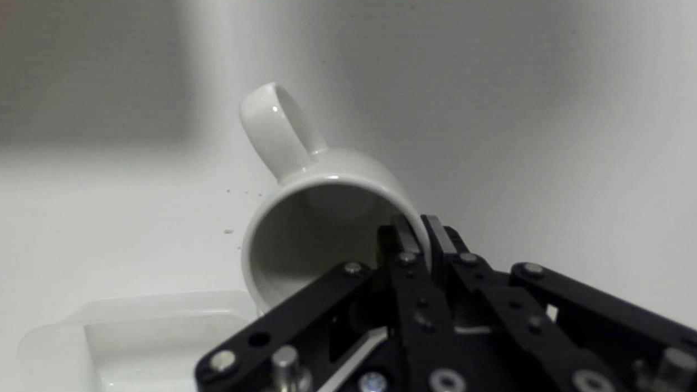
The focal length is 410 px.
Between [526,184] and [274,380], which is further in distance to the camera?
[526,184]

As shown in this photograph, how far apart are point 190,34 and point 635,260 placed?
0.415 m

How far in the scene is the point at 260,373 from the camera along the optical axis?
3.41 inches

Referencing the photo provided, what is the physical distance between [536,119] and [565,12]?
3.10 inches

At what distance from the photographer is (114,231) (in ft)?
1.041

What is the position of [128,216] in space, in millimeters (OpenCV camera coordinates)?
(-170, 16, 315)

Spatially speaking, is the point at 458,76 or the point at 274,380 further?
the point at 458,76

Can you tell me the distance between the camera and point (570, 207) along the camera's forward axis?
34.8 centimetres

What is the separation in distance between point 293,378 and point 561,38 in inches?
12.64

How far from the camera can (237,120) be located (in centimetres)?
30.3

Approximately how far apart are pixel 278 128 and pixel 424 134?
180 mm

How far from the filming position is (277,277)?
0.602ft

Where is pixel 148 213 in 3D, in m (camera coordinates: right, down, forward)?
(-0.155, 0.013, 0.316)

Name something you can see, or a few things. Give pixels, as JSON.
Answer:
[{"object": "mug", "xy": [318, 234]}]

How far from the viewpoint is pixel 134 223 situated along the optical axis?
0.317m

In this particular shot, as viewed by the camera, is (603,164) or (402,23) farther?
(603,164)

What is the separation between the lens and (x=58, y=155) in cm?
29.7

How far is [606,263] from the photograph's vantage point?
0.367m
